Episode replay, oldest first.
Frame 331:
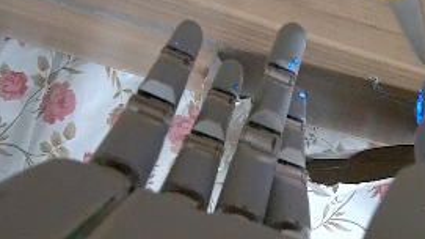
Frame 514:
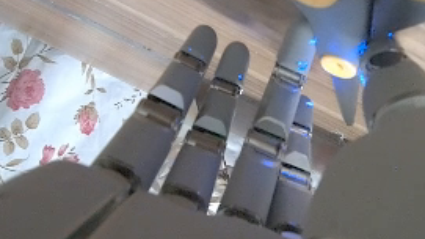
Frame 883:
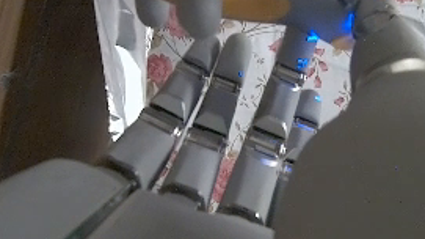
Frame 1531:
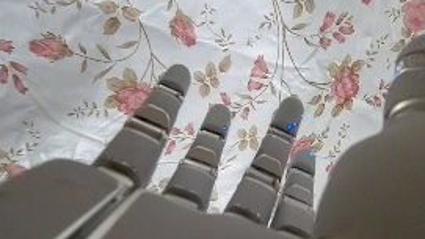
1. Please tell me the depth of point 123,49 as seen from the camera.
0.508 metres.
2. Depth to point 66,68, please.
0.508 metres.
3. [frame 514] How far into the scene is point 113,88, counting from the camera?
0.346 metres.
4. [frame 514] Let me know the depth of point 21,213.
0.066 metres.
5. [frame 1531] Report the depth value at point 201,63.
0.537 metres.
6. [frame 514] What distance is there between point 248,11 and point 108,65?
0.173 metres.
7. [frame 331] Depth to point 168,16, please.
0.313 metres.
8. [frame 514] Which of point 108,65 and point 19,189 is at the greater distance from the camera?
Point 108,65.
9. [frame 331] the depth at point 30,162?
0.625 metres.
